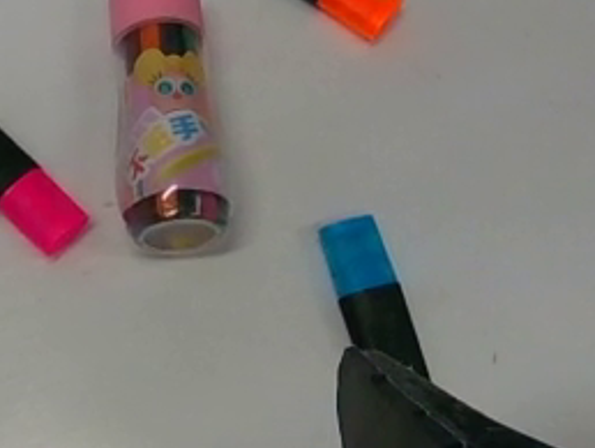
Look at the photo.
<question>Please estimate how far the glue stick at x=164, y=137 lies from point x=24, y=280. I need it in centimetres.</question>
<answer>8.8 cm or so.</answer>
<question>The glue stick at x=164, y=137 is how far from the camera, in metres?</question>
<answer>Estimated at 0.366 m.</answer>
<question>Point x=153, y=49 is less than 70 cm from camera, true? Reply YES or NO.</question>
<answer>YES</answer>
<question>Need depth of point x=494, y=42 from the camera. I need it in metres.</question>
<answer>Point x=494, y=42 sits about 0.461 m away.</answer>
